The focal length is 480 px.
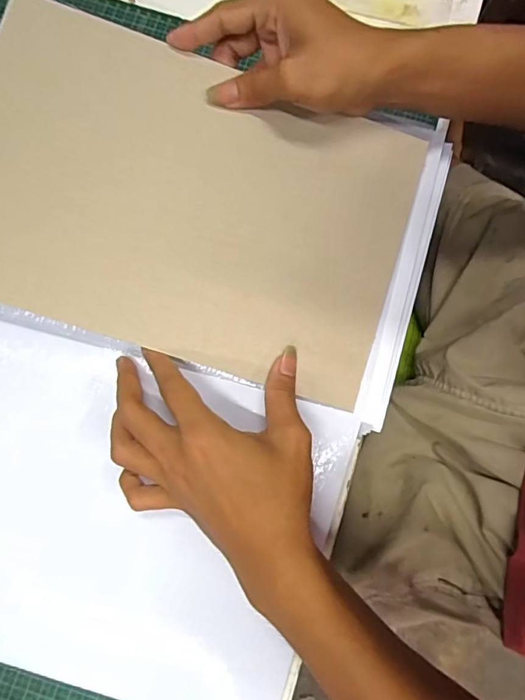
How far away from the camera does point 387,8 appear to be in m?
0.442

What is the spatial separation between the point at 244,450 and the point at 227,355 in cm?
8.0

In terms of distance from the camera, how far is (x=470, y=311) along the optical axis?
1.645ft

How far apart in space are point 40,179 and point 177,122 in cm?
10.1

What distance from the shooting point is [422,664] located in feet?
0.936

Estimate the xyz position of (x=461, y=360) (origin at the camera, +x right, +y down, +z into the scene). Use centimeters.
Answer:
(19.8, 1.1, 46.3)

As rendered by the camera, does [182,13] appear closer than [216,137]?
No

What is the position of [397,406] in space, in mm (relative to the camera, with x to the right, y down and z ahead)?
(148, 62, 507)

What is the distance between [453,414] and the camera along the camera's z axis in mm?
466

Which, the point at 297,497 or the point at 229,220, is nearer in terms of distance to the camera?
the point at 297,497

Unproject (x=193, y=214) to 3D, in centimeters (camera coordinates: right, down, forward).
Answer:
(-4.7, -9.4, 33.6)

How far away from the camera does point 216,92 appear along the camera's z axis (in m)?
0.335

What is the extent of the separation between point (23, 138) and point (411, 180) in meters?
0.275

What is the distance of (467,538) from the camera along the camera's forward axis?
0.422m

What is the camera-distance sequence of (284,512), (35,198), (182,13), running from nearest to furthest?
(284,512) < (35,198) < (182,13)

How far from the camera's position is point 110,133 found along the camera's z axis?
13.15 inches

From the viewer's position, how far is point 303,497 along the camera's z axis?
0.880 ft

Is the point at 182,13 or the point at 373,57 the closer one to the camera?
the point at 373,57

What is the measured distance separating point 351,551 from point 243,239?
0.962 feet

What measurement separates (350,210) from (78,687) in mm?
394

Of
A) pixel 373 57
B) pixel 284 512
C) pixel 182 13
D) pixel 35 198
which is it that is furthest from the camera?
pixel 182 13

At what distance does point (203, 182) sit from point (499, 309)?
13.17 inches

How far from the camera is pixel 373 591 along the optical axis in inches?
16.59
